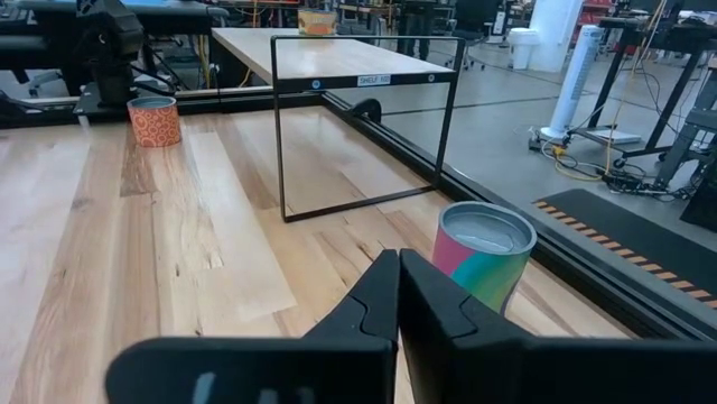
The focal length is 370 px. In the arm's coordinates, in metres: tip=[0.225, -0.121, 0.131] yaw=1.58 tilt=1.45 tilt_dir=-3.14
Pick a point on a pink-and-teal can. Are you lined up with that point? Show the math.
Pink-and-teal can: at (486, 237)
Spot straight below the gripper: below the image
Offset right in the image ~ 0.076 m
Offset up in the image ~ 0.123 m
Image right, in the arm's axes = (cos(yaw), sin(yaw)) = (cos(1.58), sin(1.58)) = (-0.009, 1.000)
Image up, in the arm's axes = (-sin(yaw), cos(yaw)) = (-1.000, -0.009)
Move = offset right * image right + offset up * image up = 0.076 * (-0.009, 1.000) + 0.123 * (-1.000, -0.009) = (-0.124, 0.075) m
New position = tip + move = (0.225, -0.121) + (-0.124, 0.075) = (0.101, -0.046) m
Length of the move = sqrt((-0.124)**2 + 0.075**2) = 0.145 m
Lined up (within 0.02 m)? 0.145 >= 0.02, so no
